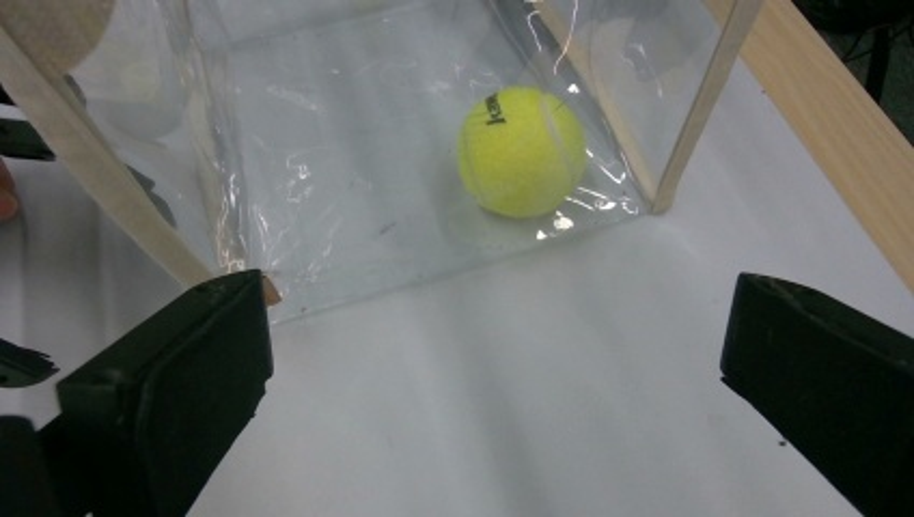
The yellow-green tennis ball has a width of 62 millimeters.
